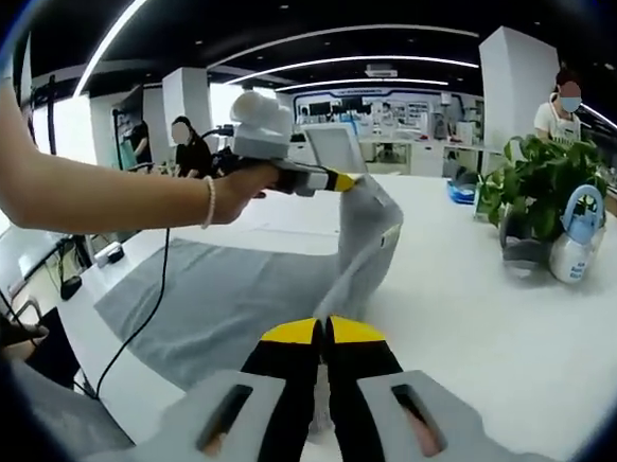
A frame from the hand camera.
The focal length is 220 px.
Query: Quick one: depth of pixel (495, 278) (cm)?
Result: 31.5 centimeters
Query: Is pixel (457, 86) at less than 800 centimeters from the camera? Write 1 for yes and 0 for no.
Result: 1
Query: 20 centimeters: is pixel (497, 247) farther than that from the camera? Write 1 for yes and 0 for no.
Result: 1
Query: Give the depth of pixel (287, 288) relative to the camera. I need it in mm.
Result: 383 millimeters
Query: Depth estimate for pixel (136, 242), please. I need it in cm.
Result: 59.2 centimeters
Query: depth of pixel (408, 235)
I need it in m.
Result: 0.497 meters
